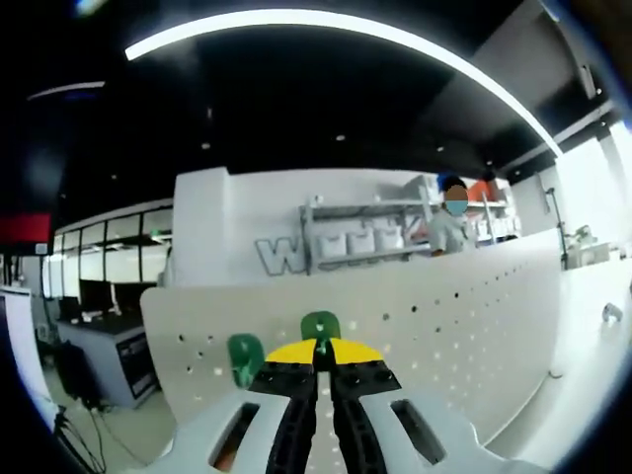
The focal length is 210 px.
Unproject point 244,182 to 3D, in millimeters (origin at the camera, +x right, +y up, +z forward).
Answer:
(-1005, 795, 2621)

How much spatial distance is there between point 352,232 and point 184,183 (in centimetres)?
219.2

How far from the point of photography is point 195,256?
2.104 m

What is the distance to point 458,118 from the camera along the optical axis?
189.2 cm

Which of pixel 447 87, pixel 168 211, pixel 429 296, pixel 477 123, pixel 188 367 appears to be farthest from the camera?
pixel 168 211

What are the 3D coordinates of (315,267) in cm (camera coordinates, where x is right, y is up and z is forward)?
(-3.5, -25.3, 204.3)

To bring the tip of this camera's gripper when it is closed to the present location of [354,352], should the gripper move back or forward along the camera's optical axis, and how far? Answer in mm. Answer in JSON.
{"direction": "back", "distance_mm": 39}

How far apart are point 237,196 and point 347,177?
5.015 feet

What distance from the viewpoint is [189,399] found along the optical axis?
10.7cm

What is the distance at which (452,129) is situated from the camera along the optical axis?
6.939ft

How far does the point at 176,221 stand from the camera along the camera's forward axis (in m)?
2.133

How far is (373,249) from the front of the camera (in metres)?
2.134

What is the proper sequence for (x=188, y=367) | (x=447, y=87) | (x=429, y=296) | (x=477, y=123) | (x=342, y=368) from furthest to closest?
1. (x=477, y=123)
2. (x=447, y=87)
3. (x=429, y=296)
4. (x=188, y=367)
5. (x=342, y=368)

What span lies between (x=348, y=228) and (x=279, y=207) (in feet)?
3.043

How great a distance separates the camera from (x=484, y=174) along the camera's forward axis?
3.136 m

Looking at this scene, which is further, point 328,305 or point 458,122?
point 458,122

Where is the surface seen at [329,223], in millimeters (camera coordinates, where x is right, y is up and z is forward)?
(132, 227, 2703)

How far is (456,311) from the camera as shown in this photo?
15.6 centimetres

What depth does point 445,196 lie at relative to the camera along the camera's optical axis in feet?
4.129

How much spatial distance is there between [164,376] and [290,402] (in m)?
0.140

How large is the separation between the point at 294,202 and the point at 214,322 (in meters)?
2.631

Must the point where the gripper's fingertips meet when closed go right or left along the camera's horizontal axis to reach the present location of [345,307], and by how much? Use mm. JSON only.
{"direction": "right", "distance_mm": 21}

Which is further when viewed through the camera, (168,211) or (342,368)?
(168,211)

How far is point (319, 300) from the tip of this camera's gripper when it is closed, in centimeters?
1.8

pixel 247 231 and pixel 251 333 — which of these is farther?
pixel 247 231

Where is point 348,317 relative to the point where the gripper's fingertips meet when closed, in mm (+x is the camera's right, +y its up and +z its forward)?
(23, -3, 16)

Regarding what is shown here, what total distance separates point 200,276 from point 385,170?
115.28 inches
